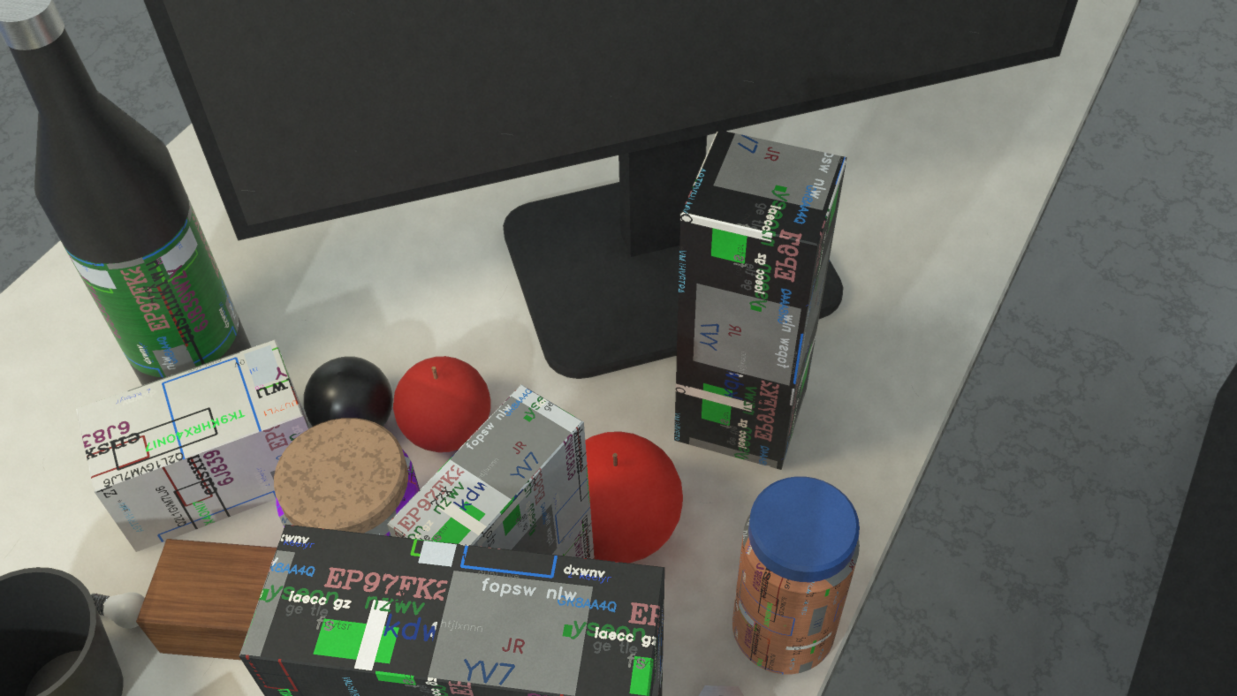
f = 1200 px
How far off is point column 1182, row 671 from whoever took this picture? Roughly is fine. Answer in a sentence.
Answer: That's 1127 mm.
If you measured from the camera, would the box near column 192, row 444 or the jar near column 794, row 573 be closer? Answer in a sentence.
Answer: The jar is nearer.
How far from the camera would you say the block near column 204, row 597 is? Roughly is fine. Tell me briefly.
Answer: Depth: 678 mm.
